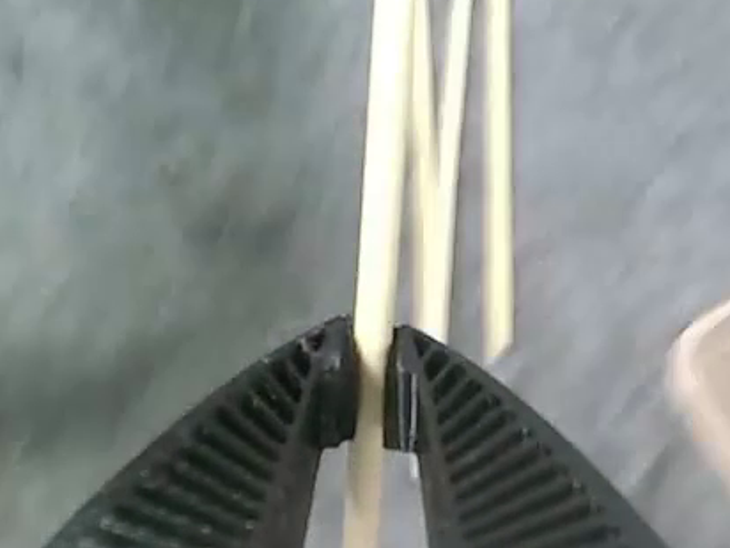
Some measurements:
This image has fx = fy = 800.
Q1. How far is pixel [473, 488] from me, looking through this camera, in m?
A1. 0.098 metres.

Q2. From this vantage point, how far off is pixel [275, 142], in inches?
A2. 10.8 inches.

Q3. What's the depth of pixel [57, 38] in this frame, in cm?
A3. 28.1 centimetres.

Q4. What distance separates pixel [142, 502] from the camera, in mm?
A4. 92 millimetres.

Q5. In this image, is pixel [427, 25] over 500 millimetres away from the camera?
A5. No.

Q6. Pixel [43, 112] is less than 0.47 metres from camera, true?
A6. Yes.

